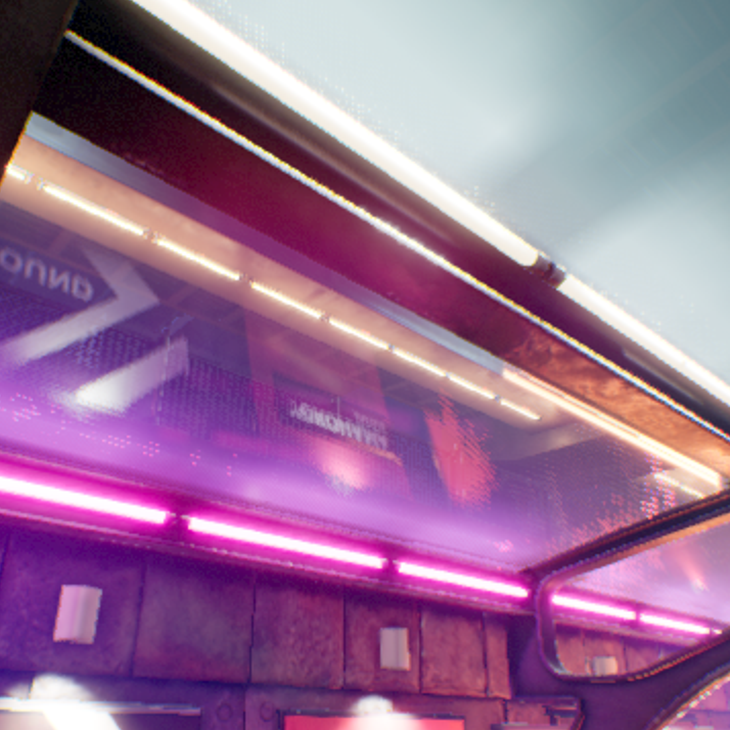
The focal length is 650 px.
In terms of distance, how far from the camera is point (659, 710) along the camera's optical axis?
6318 millimetres

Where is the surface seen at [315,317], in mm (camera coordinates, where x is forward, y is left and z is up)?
(17183, 1372, 1129)

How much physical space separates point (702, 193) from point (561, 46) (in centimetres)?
554

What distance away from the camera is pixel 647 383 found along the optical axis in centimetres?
427

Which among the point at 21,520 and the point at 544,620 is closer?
the point at 21,520

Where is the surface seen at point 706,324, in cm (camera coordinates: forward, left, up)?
(1769, -848, 89)

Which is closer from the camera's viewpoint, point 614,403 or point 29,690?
point 614,403

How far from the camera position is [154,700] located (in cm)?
522

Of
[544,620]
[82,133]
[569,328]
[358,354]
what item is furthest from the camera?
[358,354]

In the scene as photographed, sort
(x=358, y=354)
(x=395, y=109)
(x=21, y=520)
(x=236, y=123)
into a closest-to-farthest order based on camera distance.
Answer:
(x=236, y=123) → (x=21, y=520) → (x=395, y=109) → (x=358, y=354)

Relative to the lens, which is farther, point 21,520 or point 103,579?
point 103,579

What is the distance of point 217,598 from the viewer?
19.5 ft

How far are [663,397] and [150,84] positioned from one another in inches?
128

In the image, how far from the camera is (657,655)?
11.3 m

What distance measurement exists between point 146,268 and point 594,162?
11.4 meters

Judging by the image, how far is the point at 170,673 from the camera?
5366mm

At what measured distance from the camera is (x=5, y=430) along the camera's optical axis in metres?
5.19

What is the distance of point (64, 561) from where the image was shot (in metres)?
5.09

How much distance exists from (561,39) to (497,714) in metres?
11.0

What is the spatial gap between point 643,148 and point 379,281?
13.8 m

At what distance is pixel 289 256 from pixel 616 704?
37.6 feet

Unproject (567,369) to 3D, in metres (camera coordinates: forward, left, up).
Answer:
(3.60, -1.05, -0.05)

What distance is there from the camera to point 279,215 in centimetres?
250
